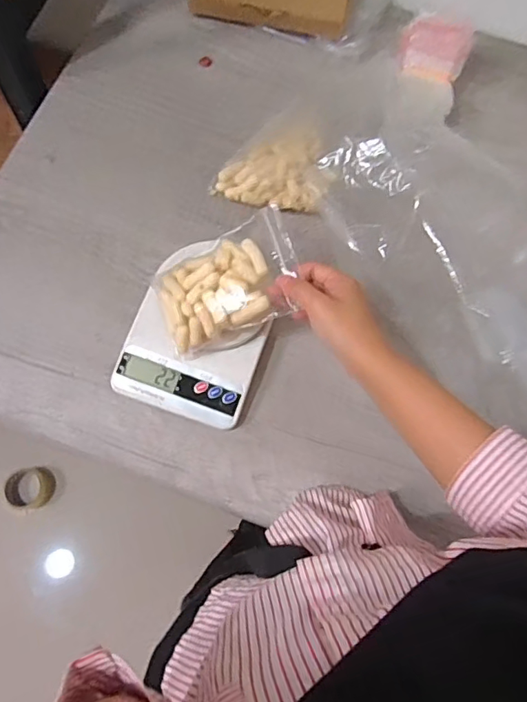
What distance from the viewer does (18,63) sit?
0.582m

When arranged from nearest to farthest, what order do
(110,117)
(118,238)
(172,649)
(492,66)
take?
(172,649) → (118,238) → (110,117) → (492,66)

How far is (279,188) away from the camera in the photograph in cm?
56.5

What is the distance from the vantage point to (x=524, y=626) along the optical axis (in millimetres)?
210

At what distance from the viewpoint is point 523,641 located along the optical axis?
0.681ft

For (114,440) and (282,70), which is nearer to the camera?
(114,440)

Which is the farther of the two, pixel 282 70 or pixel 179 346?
pixel 282 70

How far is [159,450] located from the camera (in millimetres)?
489

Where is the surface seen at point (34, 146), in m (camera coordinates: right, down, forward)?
(-0.268, -0.240, 0.585)

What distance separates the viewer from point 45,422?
1.598 ft

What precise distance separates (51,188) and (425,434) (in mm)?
471

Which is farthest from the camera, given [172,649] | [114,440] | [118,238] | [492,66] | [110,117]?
[492,66]

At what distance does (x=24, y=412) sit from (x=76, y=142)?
0.320 m

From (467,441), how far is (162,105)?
1.697 feet

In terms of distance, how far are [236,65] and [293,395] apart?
433mm

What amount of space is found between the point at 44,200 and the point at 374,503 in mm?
465

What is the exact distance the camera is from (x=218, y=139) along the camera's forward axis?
1.987 ft

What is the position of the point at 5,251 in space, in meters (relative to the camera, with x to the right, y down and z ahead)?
(-0.276, -0.107, 0.534)

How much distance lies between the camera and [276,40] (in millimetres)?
666

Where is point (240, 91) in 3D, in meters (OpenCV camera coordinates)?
(-0.030, -0.325, 0.630)

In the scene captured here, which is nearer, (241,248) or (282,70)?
(241,248)

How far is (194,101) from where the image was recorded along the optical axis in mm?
617
